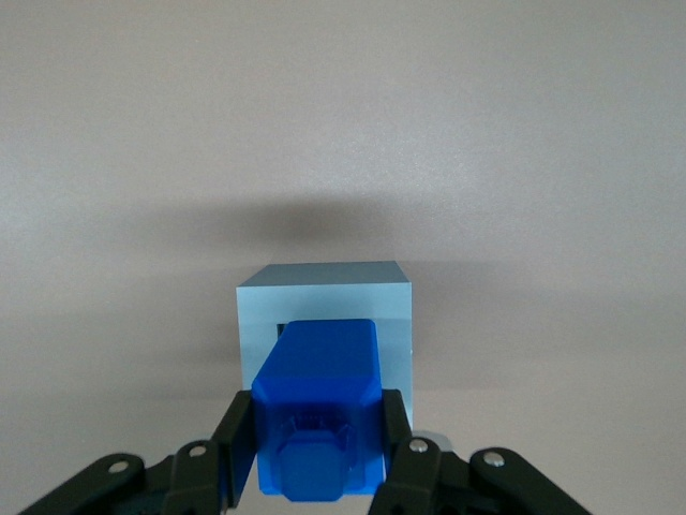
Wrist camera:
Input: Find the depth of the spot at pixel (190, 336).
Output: 0.302 m
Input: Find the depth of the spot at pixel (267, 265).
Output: 0.295 m
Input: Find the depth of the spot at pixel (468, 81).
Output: 0.278 m
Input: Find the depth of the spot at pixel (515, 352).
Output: 0.300 m
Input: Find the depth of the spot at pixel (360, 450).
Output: 0.143 m
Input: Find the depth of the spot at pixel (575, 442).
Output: 0.308 m
